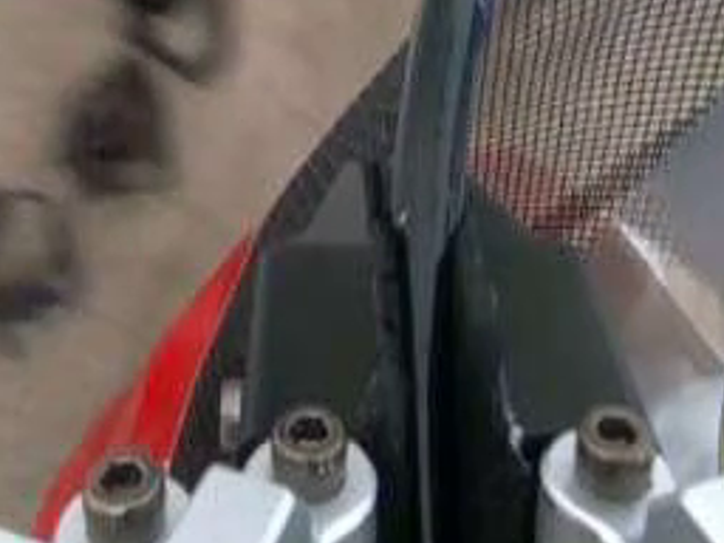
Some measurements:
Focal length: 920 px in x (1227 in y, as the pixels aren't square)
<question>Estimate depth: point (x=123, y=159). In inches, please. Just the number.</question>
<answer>17.2</answer>
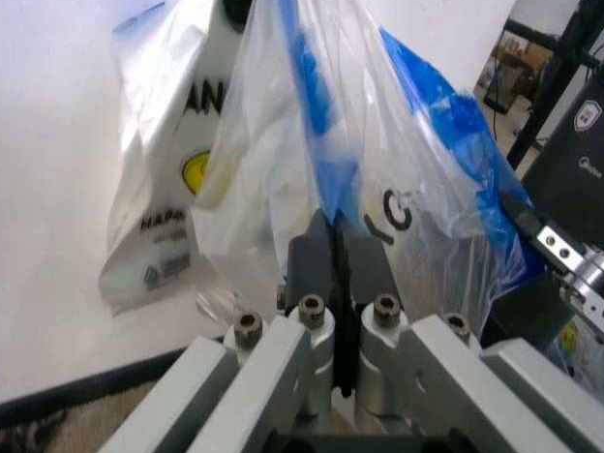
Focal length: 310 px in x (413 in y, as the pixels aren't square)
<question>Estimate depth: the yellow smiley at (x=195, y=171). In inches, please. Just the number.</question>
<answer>16.2</answer>
